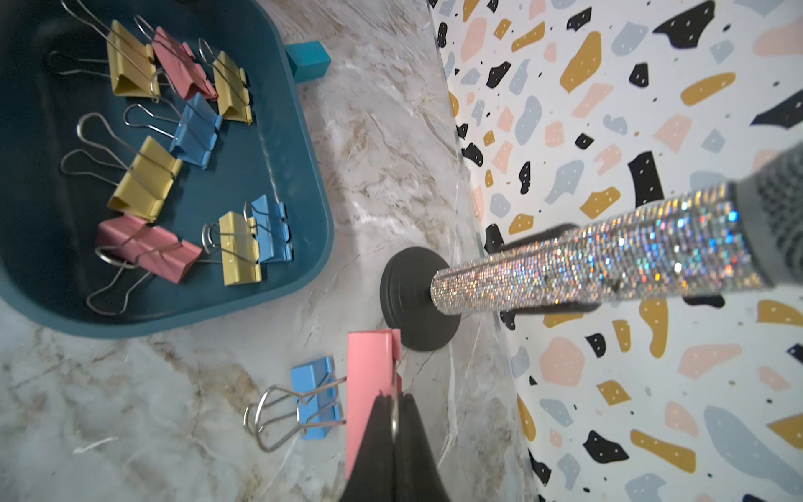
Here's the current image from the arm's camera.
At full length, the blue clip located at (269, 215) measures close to 4.9 cm.
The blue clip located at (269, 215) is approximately 2.8 cm in width.
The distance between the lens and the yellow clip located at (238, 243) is 22.0 cm.
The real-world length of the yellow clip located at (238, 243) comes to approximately 5.2 cm.
